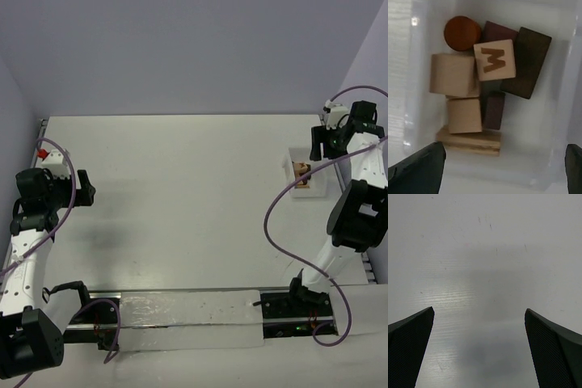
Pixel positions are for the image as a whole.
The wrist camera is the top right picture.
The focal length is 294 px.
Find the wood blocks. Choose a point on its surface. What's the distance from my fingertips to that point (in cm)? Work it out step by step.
Where the fingertips would meet: pixel (503, 149), depth: about 14.9 cm
Wood blocks: pixel (465, 115), depth: about 26.0 cm
Forward = object depth - fingertip depth = 26.0 - 14.9 = 11.1 cm
Right of the fingertips: about -3.8 cm
Down from the fingertips: about -1.6 cm
Total distance = sqrt(forward^2 + right^2 + down^2) = sqrt(11.1^2 + (-3.8)^2 + (-1.6)^2) = 11.8 cm
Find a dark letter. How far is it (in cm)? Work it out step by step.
Location: (495, 59)
Edge pixels: (492, 49), (495, 69)
Apparent span = sqrt((495 - 492)^2 + (69 - 49)^2) = 20 px
Real span: about 1.6 cm
Depth = focal length * real span / apparent span = 294 * 1.6 / 20 = 23.5 cm
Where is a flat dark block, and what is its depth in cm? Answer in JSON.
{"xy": [527, 62], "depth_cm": 26.4}
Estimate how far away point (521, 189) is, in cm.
31.0
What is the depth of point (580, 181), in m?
0.114
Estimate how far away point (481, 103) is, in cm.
27.8
